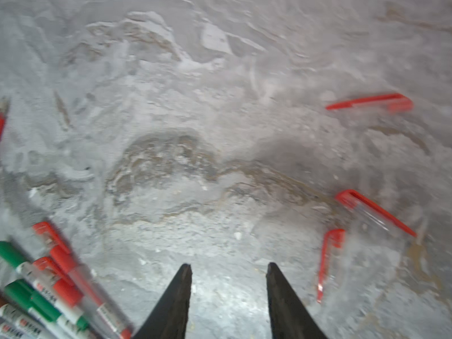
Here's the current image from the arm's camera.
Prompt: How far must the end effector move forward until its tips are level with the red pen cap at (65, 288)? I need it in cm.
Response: 5.6 cm.

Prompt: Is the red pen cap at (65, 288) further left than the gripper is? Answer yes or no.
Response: Yes.

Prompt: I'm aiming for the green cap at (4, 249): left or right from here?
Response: Left.

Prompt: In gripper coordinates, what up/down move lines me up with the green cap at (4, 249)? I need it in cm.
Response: 8.9 cm down.

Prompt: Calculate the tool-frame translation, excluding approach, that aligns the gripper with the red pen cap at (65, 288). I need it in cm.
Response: 16.7 cm to the left, 10.1 cm down.

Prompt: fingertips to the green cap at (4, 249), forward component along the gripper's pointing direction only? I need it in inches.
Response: 3.5 in.

